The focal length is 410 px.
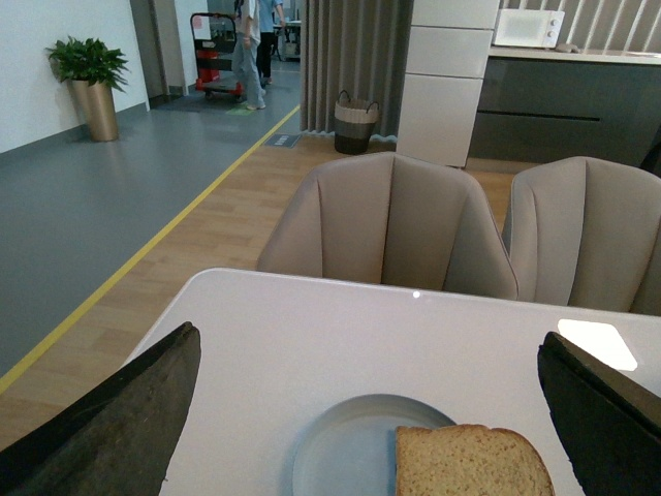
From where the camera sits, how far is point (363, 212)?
820mm

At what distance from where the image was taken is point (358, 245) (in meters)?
0.834

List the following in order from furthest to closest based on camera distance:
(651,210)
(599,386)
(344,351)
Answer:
(651,210)
(344,351)
(599,386)

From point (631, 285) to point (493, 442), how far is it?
2.236ft

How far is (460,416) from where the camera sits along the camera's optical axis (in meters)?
0.499

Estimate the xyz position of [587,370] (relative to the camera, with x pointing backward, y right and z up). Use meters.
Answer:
(-0.083, 0.052, -0.024)

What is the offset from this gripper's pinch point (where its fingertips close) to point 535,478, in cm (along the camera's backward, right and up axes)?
(-26.8, 17.7, -18.3)

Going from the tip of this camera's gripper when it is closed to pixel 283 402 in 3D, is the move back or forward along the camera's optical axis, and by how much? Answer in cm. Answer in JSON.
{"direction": "forward", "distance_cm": 41.6}

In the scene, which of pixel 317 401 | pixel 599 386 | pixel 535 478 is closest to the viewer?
pixel 599 386

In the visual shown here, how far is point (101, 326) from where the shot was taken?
163.8cm

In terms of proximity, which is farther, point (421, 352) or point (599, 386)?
point (421, 352)

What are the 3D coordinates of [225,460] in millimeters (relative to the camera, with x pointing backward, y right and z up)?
(-447, -114, -225)

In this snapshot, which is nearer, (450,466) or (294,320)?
(450,466)

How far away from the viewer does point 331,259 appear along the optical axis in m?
0.833

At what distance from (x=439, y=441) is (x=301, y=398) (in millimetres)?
182

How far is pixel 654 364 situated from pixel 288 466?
0.550m

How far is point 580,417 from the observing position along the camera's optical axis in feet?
0.274

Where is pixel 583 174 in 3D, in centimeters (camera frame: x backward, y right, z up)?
(-86.7, 53.7, 16.9)

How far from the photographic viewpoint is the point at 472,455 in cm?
40.0

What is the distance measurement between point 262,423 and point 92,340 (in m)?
1.363

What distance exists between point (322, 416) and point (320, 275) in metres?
0.404

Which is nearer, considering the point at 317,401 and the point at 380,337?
the point at 317,401

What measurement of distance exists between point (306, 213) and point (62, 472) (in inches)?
29.09

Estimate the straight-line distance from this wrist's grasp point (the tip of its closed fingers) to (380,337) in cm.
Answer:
54.7

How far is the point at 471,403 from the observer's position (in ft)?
1.702

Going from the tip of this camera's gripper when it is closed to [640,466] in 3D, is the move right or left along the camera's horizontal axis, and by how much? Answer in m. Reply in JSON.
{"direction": "right", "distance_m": 0.045}

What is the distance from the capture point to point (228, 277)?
0.767m
